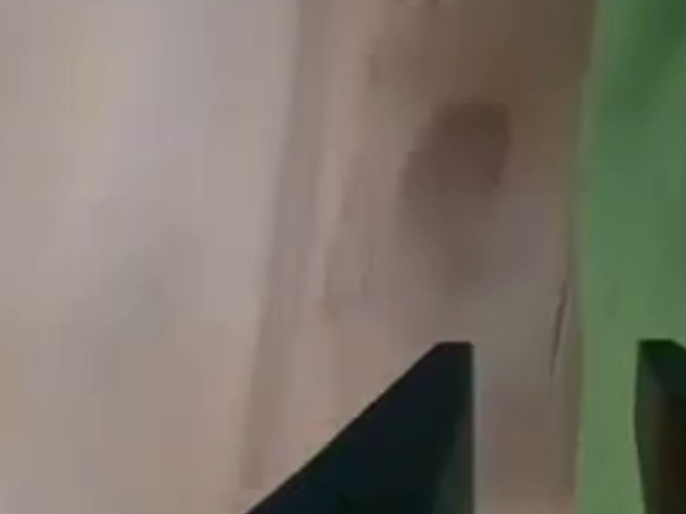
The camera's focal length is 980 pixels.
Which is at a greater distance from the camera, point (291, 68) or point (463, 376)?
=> Point (291, 68) is deeper.
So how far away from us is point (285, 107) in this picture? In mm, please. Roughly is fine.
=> The camera is 171 mm from point (285, 107).
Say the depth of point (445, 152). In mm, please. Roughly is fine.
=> About 164 mm from the camera.
